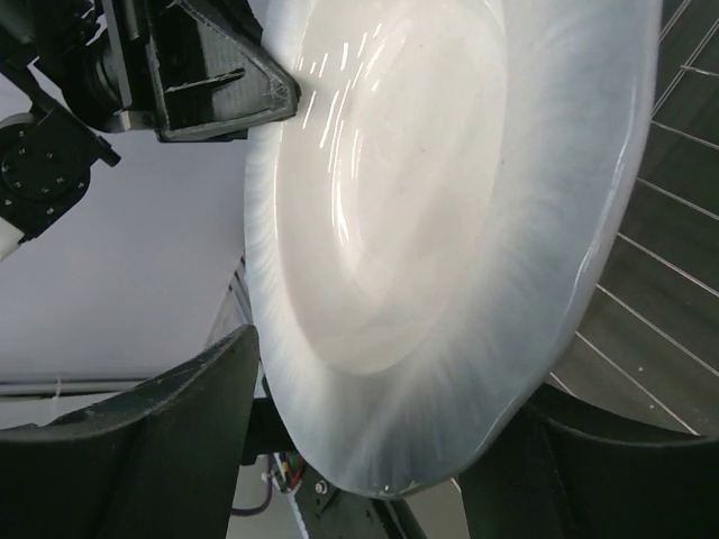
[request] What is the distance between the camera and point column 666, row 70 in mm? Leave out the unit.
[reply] 261
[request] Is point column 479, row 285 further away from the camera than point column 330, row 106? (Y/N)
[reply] N.
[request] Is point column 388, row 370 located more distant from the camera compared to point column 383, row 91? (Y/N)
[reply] N.
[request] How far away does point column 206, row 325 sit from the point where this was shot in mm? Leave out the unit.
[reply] 788
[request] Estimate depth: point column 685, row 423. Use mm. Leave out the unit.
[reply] 235
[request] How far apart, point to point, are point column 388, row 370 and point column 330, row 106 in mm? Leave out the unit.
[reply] 133
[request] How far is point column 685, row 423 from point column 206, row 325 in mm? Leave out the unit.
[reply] 714
